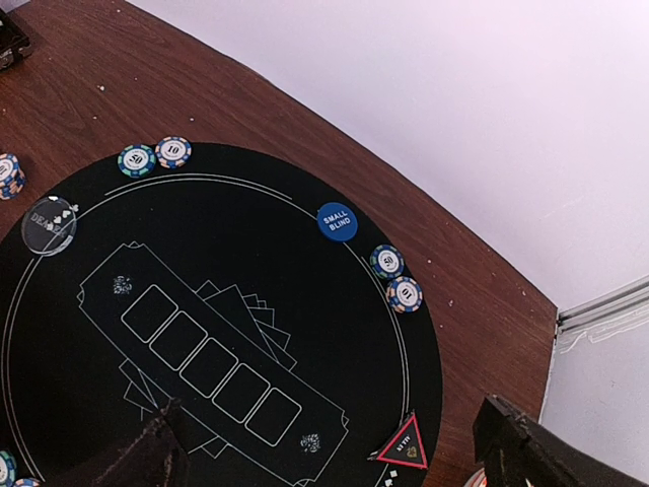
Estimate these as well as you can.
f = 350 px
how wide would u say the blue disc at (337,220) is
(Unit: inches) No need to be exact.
2 inches or so.

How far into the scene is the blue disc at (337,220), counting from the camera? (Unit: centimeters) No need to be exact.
Maybe 38 centimeters.

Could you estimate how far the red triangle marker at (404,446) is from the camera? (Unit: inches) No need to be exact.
11 inches.

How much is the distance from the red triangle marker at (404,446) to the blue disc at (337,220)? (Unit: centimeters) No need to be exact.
Straight line: 25 centimeters.

